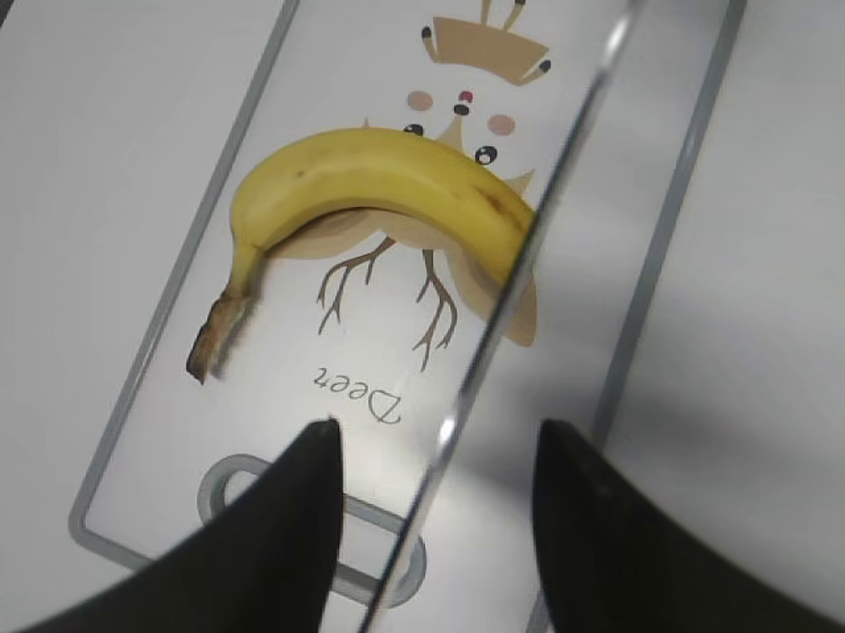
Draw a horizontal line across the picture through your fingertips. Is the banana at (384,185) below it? no
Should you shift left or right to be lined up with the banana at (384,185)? left
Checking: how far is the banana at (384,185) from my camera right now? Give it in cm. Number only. 28.9
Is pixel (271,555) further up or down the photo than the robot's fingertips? down
